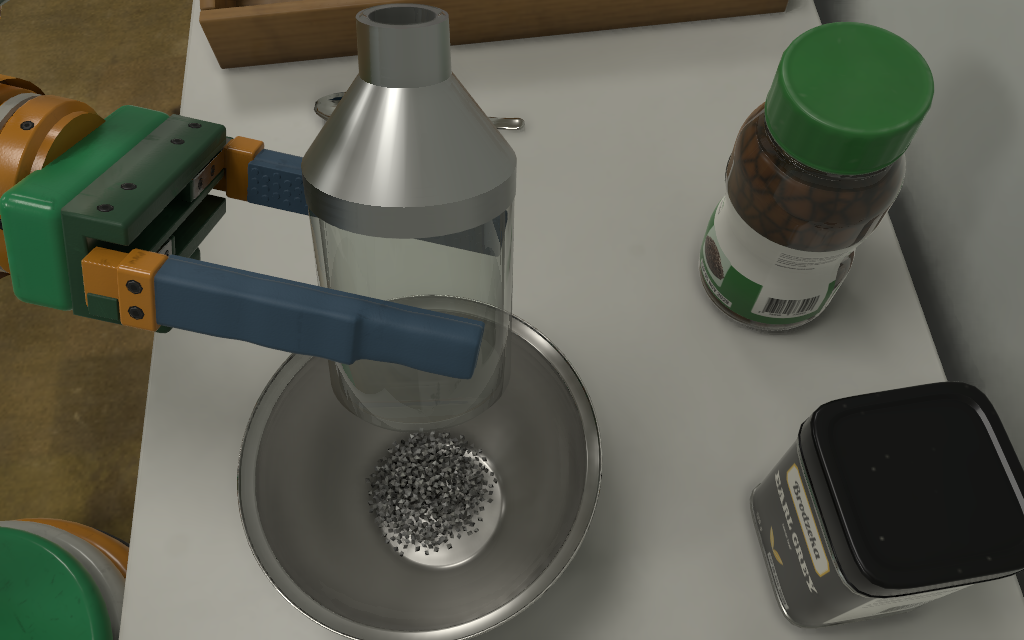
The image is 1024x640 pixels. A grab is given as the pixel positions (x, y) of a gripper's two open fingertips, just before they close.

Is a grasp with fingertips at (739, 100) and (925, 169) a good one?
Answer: Yes

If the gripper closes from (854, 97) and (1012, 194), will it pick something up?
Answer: No

